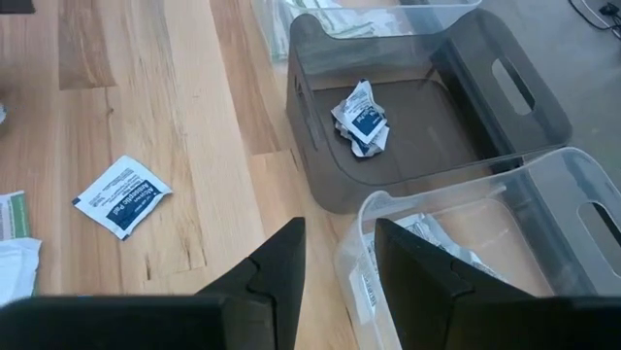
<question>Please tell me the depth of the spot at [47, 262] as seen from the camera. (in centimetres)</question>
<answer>Approx. 19.9 cm</answer>
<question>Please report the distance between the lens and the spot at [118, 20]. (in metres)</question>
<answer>Approx. 0.287 m</answer>
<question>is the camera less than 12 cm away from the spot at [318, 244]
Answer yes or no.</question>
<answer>No</answer>
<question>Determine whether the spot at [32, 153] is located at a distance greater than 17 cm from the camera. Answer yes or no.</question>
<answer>Yes</answer>
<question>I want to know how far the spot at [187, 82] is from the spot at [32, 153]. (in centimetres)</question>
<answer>Approx. 12.4 cm</answer>
